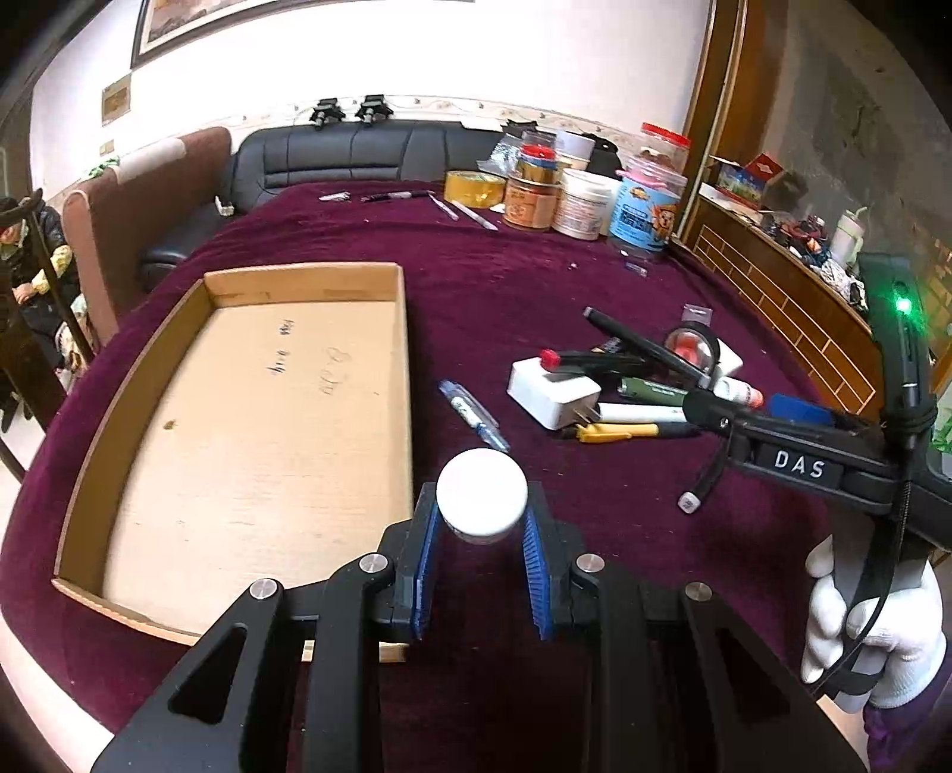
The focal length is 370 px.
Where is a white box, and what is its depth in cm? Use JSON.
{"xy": [553, 398], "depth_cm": 22.5}
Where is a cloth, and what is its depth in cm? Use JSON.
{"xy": [484, 696], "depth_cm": 12.6}
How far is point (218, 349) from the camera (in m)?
0.249
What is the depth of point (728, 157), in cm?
98.5
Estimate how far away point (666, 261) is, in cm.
52.6
